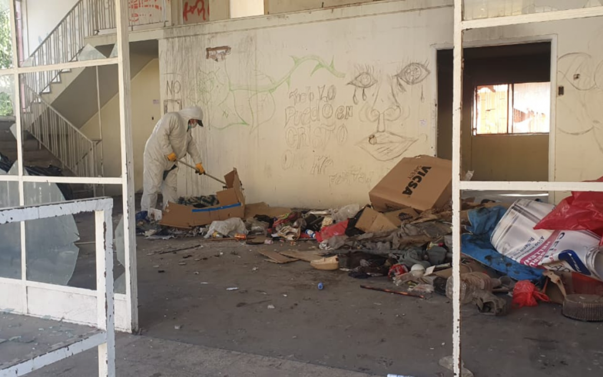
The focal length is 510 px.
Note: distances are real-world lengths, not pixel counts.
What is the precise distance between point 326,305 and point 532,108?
8657 millimetres

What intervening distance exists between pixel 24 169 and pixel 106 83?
285 centimetres

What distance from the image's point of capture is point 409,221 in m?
5.42

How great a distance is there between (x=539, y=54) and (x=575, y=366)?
9.06 meters

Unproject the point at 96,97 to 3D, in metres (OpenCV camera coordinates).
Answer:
(-3.73, -1.65, 9.25)

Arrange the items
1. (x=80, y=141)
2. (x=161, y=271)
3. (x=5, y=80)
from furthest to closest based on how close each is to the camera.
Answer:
(x=80, y=141), (x=161, y=271), (x=5, y=80)

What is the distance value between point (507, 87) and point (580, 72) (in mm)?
4599

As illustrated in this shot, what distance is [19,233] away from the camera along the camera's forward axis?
3.71m

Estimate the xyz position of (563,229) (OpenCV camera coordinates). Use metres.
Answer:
(1.85, 0.29, 3.60)

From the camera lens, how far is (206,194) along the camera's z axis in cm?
888

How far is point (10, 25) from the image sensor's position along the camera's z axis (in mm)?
3670

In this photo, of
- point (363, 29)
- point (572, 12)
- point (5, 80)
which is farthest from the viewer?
point (363, 29)

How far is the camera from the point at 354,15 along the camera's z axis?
7.59 metres

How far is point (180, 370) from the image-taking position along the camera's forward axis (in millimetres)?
2775

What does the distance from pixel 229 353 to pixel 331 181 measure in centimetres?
514

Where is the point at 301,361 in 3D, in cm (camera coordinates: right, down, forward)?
(0, 97, 285)

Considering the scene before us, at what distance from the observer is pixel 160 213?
6.91 metres

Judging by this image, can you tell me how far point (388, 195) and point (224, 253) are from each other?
198 centimetres

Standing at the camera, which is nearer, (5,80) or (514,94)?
(5,80)

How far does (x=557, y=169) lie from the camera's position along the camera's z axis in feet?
21.7

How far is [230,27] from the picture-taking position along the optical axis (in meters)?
8.43

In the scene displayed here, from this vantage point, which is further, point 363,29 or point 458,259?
point 363,29

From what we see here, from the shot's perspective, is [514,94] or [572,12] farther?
[514,94]
